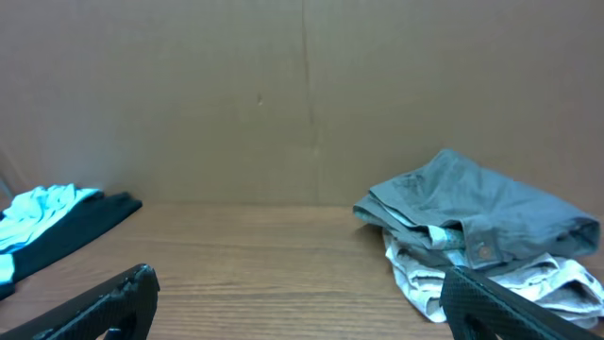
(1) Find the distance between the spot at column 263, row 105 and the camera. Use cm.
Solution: I'd say 61.0 centimeters.
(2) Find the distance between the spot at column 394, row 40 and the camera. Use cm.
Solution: I'd say 51.9 centimeters.
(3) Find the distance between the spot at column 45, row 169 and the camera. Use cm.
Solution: I'd say 80.0 centimeters.
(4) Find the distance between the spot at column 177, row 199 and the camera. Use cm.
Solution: I'd say 75.2 centimeters.
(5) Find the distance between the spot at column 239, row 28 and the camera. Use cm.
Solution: I'd say 55.8 centimeters.
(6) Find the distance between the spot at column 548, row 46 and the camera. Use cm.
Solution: I'd say 48.0 centimeters.
